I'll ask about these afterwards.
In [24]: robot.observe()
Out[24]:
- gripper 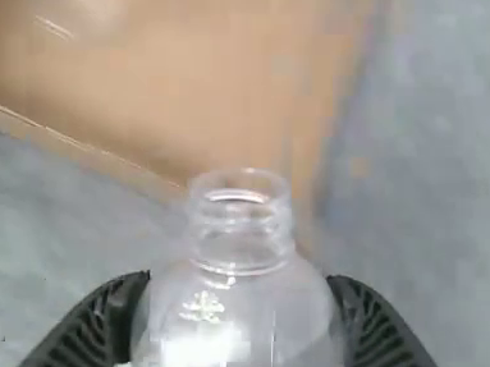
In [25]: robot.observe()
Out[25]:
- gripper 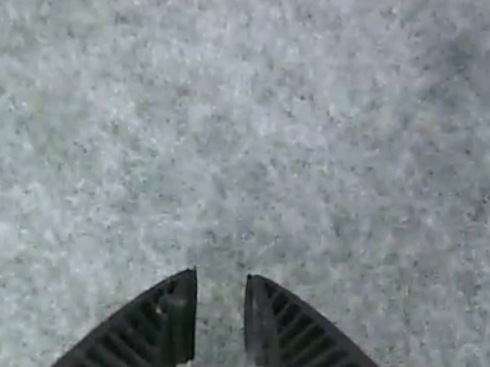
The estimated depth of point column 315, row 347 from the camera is 0.109 m.
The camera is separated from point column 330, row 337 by 0.110 m.
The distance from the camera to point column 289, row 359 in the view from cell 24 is 0.117 m.
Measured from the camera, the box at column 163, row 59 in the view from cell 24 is 0.276 m away.
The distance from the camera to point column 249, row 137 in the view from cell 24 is 0.280 m.
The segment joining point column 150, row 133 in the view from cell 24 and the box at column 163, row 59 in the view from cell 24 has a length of 0.036 m.
